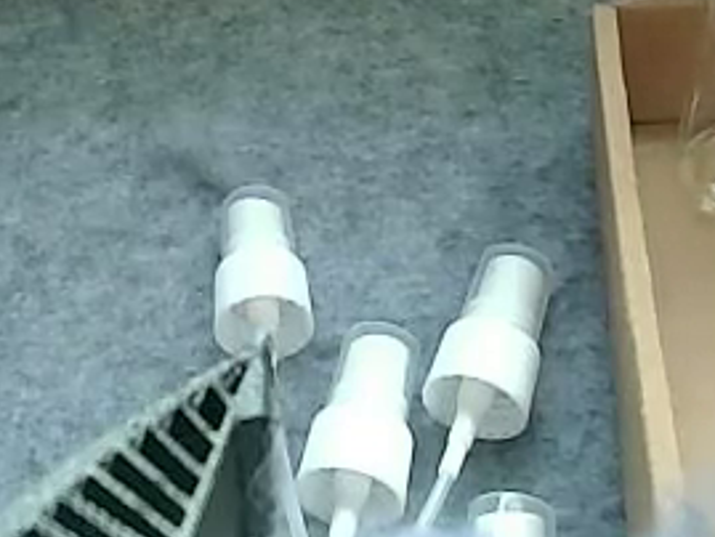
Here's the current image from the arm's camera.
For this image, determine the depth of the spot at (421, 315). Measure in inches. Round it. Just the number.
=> 11
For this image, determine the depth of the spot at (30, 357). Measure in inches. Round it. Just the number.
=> 11
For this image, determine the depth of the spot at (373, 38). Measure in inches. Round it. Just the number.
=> 14
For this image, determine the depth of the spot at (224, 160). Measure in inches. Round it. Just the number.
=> 13
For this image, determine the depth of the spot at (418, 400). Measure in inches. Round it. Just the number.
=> 11
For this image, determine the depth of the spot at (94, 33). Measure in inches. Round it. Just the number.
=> 14
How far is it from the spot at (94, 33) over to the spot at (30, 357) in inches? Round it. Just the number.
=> 5
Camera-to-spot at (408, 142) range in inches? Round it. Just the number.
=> 13
